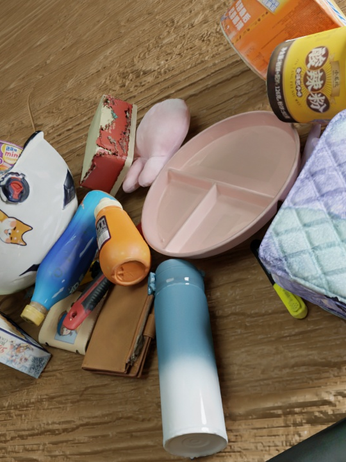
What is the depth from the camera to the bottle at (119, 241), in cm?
78.3
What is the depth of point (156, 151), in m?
0.863
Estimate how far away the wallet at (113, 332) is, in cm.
75.6
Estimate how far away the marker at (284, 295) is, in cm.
64.1
